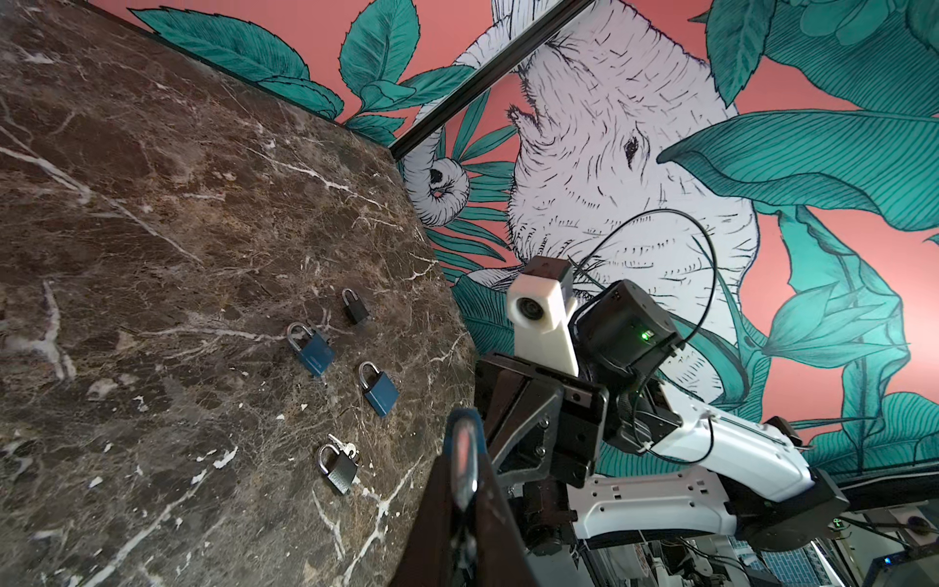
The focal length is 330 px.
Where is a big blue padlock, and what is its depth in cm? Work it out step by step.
Position in the image: (314, 355)
Edges: (289, 325), (327, 366)
Size in the image = sqrt((327 - 289)^2 + (366 - 325)^2) = 56 px
Actual size: about 6.4 cm
Depth = focal length * actual size / size in the image = 330 * 6.4 / 56 = 37.7 cm
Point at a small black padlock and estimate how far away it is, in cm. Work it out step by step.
Position in the image: (357, 312)
Edges: (343, 289), (362, 321)
Size in the image = sqrt((362 - 343)^2 + (321 - 289)^2) = 37 px
Actual size: about 5.5 cm
Depth = focal length * actual size / size in the image = 330 * 5.5 / 37 = 49.1 cm
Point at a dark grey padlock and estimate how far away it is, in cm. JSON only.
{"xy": [344, 471], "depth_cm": 36.0}
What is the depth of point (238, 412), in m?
0.310
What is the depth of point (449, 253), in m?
0.875
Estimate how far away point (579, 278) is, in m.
0.747
